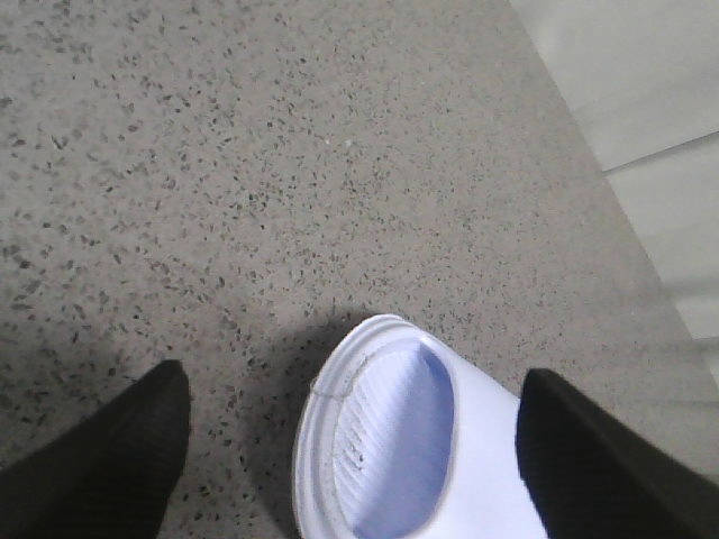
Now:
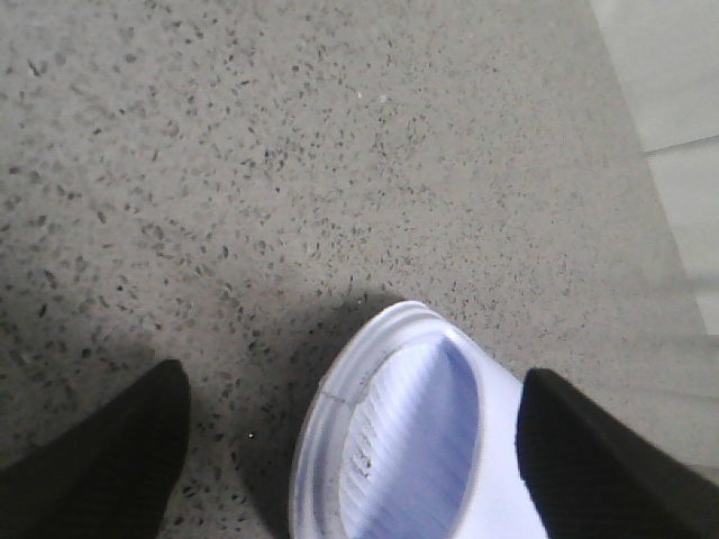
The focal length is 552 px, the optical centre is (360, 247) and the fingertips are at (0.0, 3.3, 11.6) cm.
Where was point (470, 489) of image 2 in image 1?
[449, 474]
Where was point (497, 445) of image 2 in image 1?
[473, 435]
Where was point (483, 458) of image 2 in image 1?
[460, 445]
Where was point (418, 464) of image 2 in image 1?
[406, 459]
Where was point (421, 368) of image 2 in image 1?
[402, 372]
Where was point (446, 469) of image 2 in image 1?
[430, 462]
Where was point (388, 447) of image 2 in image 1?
[379, 445]
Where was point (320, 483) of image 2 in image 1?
[317, 468]
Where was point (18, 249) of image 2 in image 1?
[53, 288]
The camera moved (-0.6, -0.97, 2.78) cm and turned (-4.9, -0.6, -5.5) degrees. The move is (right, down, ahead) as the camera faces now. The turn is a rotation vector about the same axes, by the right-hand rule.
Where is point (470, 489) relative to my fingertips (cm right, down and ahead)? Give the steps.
Match in image 1: (449, 474)
Lens distortion: small
Corrected for the turn = (449, 474) rotated by (4.9, 0.6, 5.5) degrees = (433, 428)
Shift in y = 428 - 489 = -61 px
Pixels from centre = 428 - 247 = 181 px
Depth = (focal length · move down - pixels from centre · move ahead) / shift = (552 · (-0.97) - 181 · 2.78) / (-61) = (-535.44 - 503.18) / (-61) = -1038.62 / (-61) = 17.0 cm
Right of the camera = (x - centre x) · depth / focal length = (470 - 360) · 17.0 / 552 = 3.4 cm
Down from the camera = (y - centre y) · depth / focal length = (489 - 247) · 17.0 / 552 = 7.5 cm
From the fingertips = (right, down, depth) - fingertips = (3.4, 7.5, 17.0) - (0.0, 3.3, 11.6) = (3.4, 4.2, 5.4) cm
Between the fingers? no
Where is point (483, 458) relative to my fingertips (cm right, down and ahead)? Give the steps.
Match in image 1: (460, 445)
Lens distortion: small
Corrected for the turn = (460, 445) rotated by (4.9, 0.6, 5.5) degrees = (446, 402)
Shift in y = 402 - 458 = -56 px
Pixels from centre = 402 - 247 = 155 px
Depth = (focal length · move down - pixels from centre · move ahead) / shift = (552 · (-0.97) - 155 · 2.78) / (-56) = (-535.44 - 430.9) / (-56) = -966.34 / (-56) = 17.3 cm
Right of the camera = (x - centre x) · depth / focal length = (483 - 360) · 17.3 / 552 = 3.9 cm
Down from the camera = (y - centre y) · depth / focal length = (458 - 247) · 17.3 / 552 = 6.6 cm
From the fingertips = (right, down, depth) - fingertips = (3.9, 6.6, 17.3) - (0.0, 3.3, 11.6) = (3.9, 3.3, 5.7) cm
Between the fingers? no
